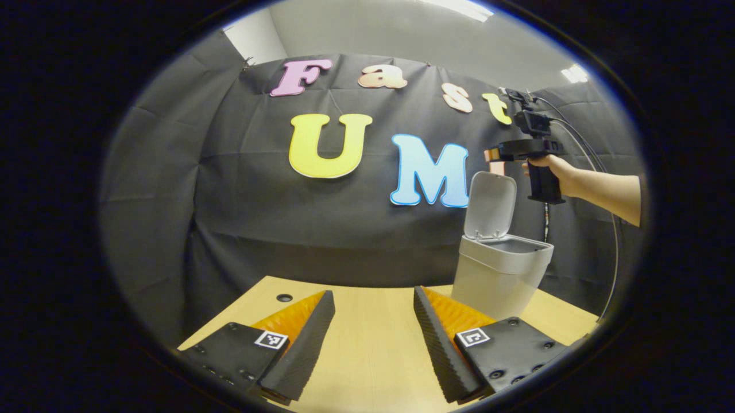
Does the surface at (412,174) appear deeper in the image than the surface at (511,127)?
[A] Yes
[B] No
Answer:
B
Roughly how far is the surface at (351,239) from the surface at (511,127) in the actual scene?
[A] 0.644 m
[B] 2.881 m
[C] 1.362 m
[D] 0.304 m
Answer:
C
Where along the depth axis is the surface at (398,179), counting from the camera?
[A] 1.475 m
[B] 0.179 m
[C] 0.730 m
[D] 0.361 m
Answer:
C
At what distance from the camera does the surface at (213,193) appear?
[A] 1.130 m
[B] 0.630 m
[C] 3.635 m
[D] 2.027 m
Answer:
B
